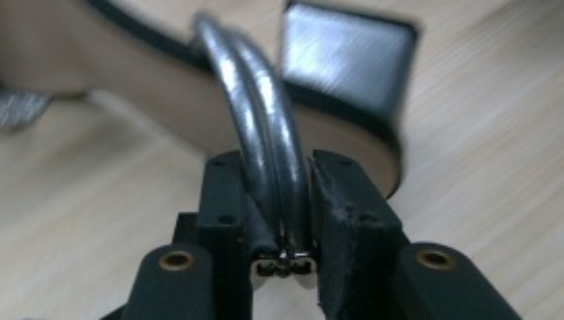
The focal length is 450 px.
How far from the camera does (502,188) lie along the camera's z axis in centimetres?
17.6

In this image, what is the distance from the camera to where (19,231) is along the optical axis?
7.13 inches

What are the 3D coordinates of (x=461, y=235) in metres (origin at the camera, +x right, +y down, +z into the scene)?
(0.063, 0.027, 0.167)

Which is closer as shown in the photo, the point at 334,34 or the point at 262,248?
the point at 262,248

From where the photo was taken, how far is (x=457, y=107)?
0.198 m

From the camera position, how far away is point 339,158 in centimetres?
10.3

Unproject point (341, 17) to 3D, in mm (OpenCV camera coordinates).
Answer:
(20, -48, 154)

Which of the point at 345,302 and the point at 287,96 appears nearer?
the point at 345,302

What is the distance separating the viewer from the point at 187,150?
0.198 m

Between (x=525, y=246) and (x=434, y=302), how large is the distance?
0.388 ft

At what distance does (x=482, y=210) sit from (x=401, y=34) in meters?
0.072

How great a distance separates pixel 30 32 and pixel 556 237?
20.5cm

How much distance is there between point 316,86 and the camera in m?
0.128

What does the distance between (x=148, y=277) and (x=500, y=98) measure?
0.590ft

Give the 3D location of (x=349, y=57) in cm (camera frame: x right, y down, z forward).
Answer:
(2.1, -3.3, 14.8)

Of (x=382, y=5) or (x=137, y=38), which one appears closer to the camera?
(x=137, y=38)

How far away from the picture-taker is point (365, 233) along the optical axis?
0.248 ft

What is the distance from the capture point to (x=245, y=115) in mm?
96

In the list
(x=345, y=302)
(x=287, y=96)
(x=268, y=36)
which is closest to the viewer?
(x=345, y=302)

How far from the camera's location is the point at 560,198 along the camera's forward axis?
6.76 inches

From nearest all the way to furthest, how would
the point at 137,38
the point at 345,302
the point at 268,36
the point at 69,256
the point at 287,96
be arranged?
the point at 345,302
the point at 287,96
the point at 137,38
the point at 69,256
the point at 268,36

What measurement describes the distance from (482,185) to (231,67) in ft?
0.394

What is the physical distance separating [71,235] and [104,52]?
0.077m
